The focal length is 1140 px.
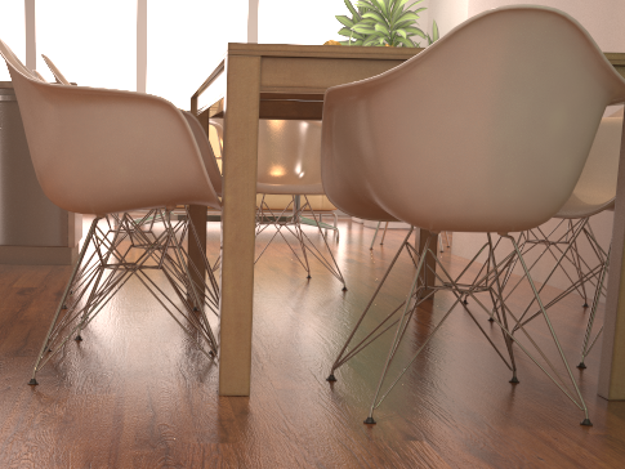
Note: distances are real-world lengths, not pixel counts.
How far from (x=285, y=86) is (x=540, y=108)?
0.58 meters

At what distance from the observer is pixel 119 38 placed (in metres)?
10.7

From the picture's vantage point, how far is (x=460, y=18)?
998cm

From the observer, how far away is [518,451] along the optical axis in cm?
228

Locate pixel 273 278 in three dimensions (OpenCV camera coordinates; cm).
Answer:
(-18, 21, 539)

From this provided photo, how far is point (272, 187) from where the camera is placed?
4915 millimetres

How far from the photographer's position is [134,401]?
8.48ft

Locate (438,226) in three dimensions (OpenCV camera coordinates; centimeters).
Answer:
(27, -1, 254)

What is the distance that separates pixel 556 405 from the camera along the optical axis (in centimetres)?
274

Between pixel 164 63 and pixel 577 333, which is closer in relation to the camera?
pixel 577 333

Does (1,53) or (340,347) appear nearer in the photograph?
(1,53)

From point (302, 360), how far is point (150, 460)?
1182 millimetres

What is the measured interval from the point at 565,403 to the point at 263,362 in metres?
0.84

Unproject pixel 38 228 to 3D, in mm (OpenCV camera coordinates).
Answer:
(-1378, -36, 5679)

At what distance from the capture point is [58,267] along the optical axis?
561 cm

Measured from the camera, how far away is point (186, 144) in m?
2.72

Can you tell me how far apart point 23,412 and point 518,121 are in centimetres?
121

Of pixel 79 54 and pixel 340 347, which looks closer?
pixel 340 347

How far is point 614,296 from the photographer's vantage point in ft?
9.31

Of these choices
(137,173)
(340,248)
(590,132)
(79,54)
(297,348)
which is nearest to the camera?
(590,132)

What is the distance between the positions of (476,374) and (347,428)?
791 millimetres

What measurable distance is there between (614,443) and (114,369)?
1.29m

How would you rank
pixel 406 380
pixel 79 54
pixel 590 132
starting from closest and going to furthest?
pixel 590 132 → pixel 406 380 → pixel 79 54
